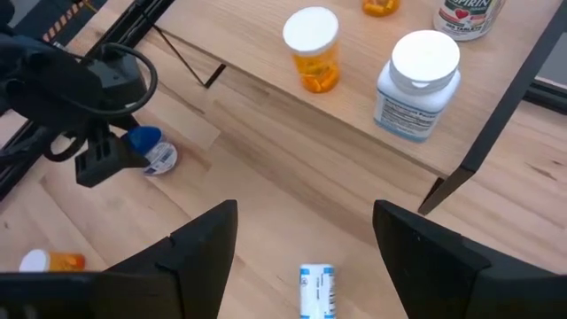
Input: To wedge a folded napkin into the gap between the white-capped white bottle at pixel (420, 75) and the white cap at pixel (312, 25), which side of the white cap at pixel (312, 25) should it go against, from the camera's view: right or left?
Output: Right
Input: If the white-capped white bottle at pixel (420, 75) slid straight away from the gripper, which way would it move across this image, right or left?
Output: Right
